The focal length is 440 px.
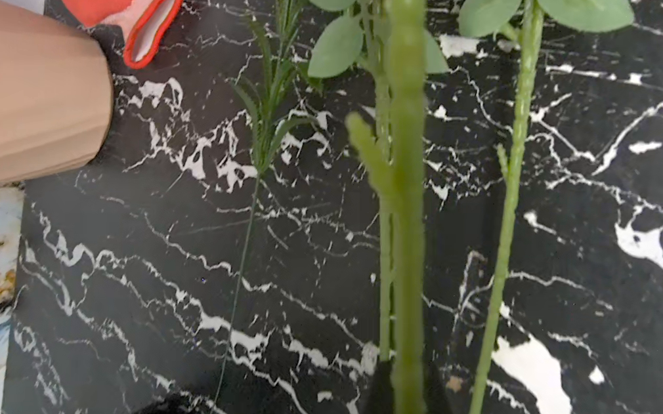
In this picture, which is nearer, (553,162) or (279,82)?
(553,162)

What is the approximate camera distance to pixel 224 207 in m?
0.305

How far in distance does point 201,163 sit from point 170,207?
0.045 m

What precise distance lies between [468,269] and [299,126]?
12.2 cm

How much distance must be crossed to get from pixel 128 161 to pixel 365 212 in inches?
8.44

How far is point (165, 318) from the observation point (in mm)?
353

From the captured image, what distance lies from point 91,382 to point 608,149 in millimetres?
425

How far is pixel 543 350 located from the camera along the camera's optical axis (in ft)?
0.621

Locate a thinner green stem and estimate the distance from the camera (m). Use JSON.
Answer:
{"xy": [509, 229], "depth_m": 0.171}

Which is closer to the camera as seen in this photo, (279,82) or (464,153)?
(464,153)

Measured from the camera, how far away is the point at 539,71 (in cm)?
17.3

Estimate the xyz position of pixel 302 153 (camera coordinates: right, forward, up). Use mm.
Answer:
(-15, 259, 30)

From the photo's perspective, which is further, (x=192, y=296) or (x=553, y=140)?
(x=192, y=296)

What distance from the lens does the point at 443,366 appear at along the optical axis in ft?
0.724

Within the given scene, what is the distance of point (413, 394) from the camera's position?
0.077 metres

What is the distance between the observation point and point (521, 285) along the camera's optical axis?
191 millimetres

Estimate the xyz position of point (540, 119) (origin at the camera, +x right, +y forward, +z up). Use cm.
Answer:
(9.1, 17.6, 3.5)

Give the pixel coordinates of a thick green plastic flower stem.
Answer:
[404,93]

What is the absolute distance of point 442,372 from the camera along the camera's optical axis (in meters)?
0.221
